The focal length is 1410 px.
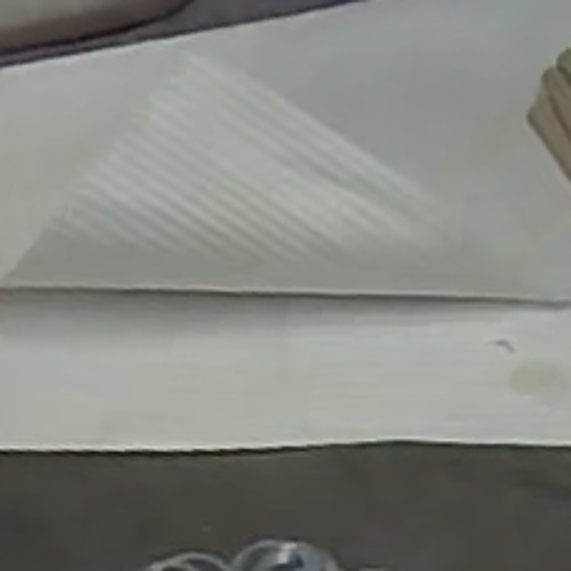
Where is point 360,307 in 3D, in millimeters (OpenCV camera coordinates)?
(24, 7, 458)

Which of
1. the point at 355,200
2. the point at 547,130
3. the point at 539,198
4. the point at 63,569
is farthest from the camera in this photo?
the point at 547,130

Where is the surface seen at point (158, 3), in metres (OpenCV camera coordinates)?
(-0.052, -0.117, 0.588)

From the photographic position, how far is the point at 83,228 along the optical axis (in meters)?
0.431

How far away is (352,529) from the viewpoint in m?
0.395

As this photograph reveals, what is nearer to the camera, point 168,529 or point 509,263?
point 168,529

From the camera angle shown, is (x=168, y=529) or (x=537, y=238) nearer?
(x=168, y=529)

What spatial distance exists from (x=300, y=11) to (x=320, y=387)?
0.692 ft

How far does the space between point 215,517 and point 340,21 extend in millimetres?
251

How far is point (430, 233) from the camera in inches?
17.40

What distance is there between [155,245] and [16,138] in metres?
0.119

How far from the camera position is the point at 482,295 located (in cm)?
45.3

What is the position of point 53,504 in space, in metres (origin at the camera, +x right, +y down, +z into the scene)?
(-0.065, 0.062, 0.408)

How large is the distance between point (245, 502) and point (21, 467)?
0.067 metres

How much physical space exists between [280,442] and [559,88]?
19.1 centimetres

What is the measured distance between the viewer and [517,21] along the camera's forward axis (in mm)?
562

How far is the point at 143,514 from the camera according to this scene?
405mm

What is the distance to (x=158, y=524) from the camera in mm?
401

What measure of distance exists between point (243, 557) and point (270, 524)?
1.5cm

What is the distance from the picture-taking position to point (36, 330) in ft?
1.497

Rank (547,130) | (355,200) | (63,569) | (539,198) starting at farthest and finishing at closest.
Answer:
(547,130) → (539,198) → (355,200) → (63,569)

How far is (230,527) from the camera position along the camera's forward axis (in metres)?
0.399

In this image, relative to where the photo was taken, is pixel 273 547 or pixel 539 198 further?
pixel 539 198
